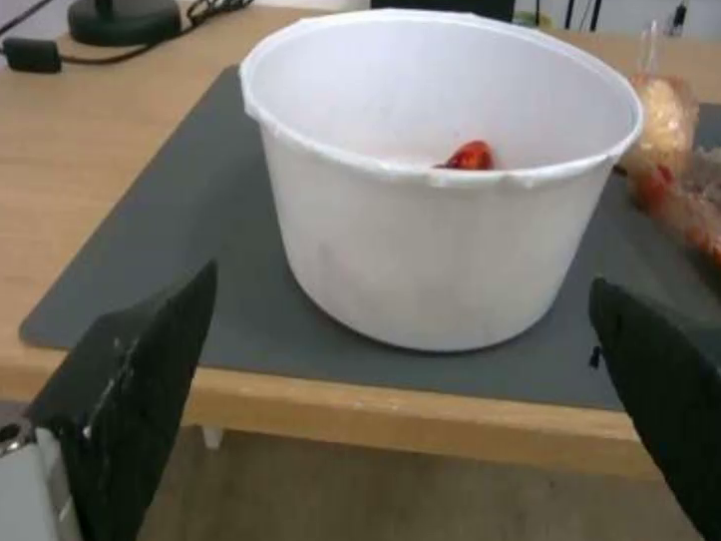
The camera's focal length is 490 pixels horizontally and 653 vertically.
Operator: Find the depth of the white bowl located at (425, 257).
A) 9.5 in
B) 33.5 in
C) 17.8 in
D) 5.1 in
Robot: A
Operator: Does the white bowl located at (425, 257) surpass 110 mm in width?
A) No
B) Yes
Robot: B
